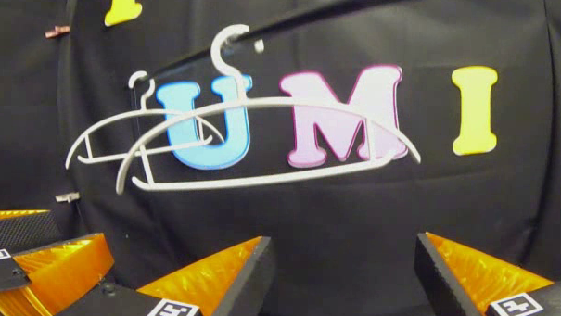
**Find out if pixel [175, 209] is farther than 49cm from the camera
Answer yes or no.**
yes

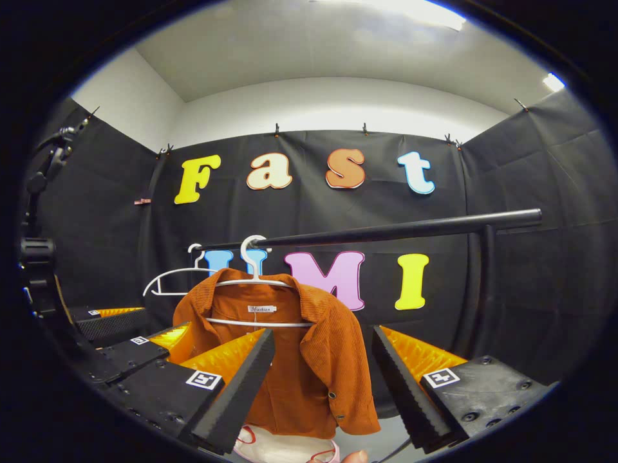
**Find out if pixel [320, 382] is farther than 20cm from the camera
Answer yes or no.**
yes

